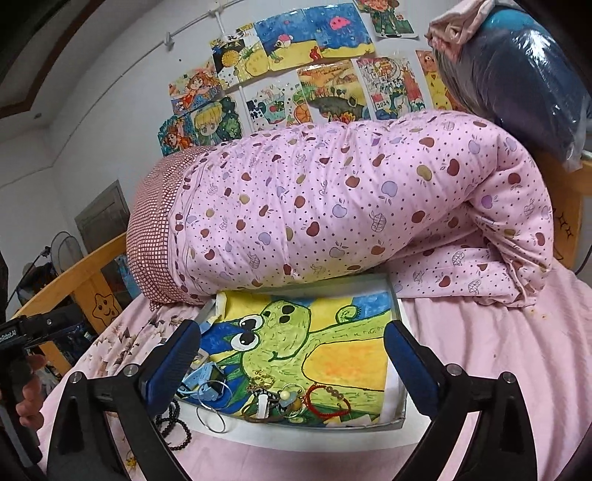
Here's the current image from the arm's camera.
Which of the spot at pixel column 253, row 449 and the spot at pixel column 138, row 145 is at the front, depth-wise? The spot at pixel column 253, row 449
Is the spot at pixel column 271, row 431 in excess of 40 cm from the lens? No
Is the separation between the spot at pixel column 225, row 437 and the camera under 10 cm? No
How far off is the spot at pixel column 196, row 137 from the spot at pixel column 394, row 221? Approx. 109.0 cm
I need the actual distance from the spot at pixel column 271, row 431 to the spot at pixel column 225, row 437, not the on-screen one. Approx. 6.0 cm
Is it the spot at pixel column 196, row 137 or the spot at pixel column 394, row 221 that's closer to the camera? The spot at pixel column 394, row 221
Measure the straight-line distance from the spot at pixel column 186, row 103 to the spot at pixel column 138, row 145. Approx. 42.0 cm
